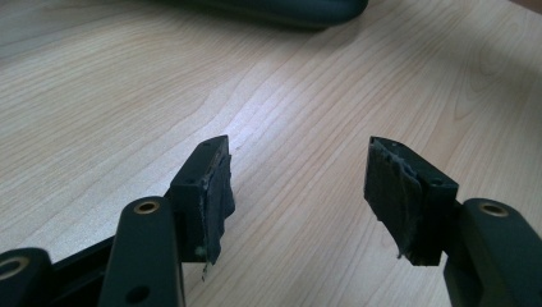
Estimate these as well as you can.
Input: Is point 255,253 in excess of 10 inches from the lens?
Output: No.
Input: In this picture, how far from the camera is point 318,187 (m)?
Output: Around 0.157 meters.
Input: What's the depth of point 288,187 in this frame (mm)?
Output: Around 151 millimeters.
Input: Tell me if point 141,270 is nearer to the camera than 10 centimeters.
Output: Yes.
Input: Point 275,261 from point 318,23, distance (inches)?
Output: Around 6.3 inches.
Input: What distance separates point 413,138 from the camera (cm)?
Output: Around 19.3 centimeters.
